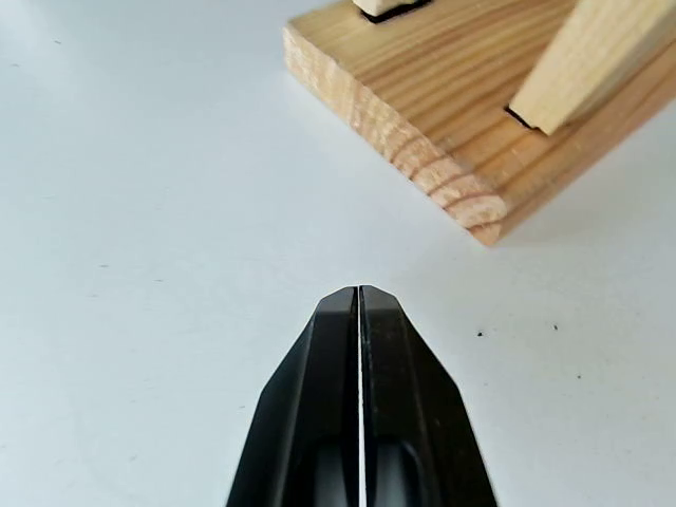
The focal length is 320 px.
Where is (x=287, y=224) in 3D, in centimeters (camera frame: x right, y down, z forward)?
(-2.6, -2.1, 13.5)

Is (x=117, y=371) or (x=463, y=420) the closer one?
(x=463, y=420)

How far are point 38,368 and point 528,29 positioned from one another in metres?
0.260

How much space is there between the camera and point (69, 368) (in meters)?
0.106

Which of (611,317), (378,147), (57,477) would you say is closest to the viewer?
(57,477)

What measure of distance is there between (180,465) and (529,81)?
0.186 meters

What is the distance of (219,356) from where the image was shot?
4.33 inches

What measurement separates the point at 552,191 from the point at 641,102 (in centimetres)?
6.9

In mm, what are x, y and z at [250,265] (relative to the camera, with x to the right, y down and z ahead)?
(-39, -4, 126)

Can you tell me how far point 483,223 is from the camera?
0.131 meters

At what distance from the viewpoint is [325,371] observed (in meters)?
0.062

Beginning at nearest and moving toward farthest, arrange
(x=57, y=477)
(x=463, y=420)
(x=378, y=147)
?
(x=463, y=420)
(x=57, y=477)
(x=378, y=147)

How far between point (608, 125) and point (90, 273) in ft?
0.729

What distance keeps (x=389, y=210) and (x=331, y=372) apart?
94mm

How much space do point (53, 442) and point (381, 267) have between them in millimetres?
120

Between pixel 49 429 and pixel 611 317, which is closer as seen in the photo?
pixel 49 429

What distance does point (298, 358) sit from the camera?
6.7cm

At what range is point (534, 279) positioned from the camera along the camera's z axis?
0.127 metres

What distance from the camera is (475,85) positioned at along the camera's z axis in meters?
0.147

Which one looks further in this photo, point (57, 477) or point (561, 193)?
point (561, 193)

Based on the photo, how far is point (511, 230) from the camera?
0.136m

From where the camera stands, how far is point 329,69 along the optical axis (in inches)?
6.22

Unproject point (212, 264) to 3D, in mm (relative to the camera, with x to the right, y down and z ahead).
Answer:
(-54, -4, 125)
